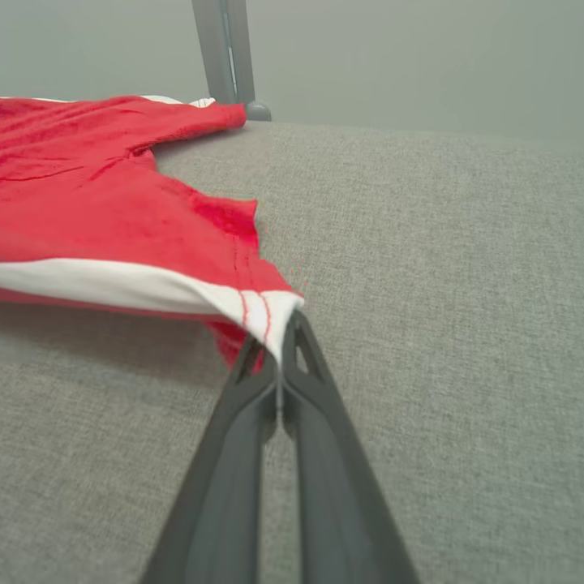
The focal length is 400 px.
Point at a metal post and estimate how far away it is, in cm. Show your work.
Pixel: (225, 52)
Edge pixels: (203, 66), (250, 55)
Size in pixels = √((250 - 203)² + (66 - 55)²) = 48 px
True size ≈ 7.4 cm
Depth = focal length × true size / size in pixels = 400 × 7.4 / 48 = 61.7 cm
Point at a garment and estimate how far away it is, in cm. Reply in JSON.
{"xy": [14, 194], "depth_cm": 23.0}
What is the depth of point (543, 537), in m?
0.122
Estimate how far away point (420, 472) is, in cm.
13.6
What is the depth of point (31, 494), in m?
0.137
